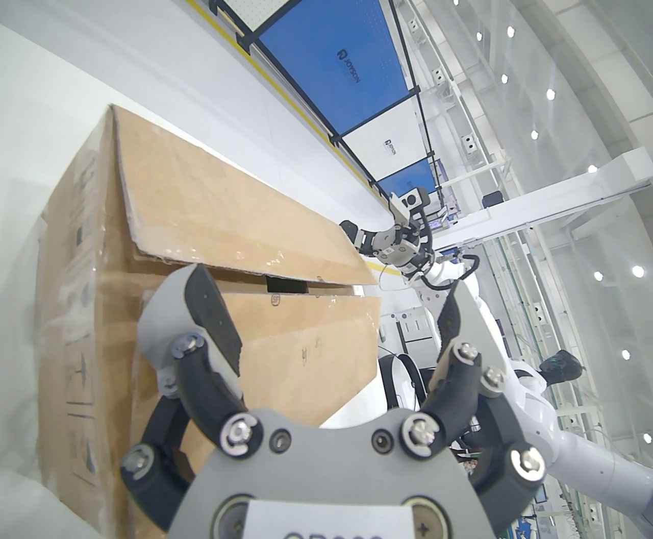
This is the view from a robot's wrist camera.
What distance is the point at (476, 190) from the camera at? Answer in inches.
It's roughly 217.1 inches from the lens.
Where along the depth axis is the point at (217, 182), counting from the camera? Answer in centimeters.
17.6 centimeters from the camera.
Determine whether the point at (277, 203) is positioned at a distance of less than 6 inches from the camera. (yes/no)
no
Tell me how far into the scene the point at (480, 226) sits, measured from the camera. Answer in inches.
I'd say 207.1 inches.
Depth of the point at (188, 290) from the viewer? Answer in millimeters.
I'd say 84 millimeters.
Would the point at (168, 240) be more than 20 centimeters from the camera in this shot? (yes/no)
no
